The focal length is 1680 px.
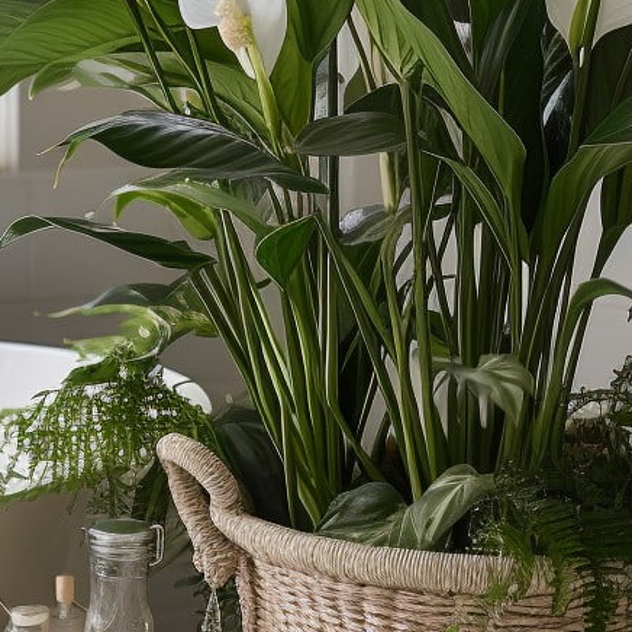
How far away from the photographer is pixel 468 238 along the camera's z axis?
1332mm

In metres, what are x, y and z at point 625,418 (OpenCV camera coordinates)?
(0.25, 0.08, 1.37)

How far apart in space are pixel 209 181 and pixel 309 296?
0.13 meters

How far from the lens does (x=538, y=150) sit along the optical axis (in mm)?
1296

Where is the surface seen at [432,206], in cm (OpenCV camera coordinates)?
(10, -9, 141)

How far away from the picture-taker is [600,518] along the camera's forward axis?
4.17 ft

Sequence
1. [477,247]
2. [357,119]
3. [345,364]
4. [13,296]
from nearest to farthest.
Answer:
1. [357,119]
2. [345,364]
3. [477,247]
4. [13,296]

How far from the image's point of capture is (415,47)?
44.3 inches

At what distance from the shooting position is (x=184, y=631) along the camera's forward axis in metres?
2.87

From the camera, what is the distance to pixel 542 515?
1.25 metres

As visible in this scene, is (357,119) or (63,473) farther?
(63,473)

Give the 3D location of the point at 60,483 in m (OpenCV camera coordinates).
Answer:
(-0.24, 0.16, 1.61)

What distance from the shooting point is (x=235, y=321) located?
1.52 m

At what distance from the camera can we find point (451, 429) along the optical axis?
1382mm

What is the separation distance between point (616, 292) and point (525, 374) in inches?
4.9

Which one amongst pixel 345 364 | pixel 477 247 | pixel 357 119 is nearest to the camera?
pixel 357 119

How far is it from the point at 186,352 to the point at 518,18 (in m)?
1.84

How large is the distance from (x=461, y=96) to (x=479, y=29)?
120mm

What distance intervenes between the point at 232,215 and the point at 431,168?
172 mm

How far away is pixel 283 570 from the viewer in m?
1.35

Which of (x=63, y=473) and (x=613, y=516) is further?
(x=63, y=473)

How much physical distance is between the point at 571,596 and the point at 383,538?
0.15 m

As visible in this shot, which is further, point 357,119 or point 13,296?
point 13,296
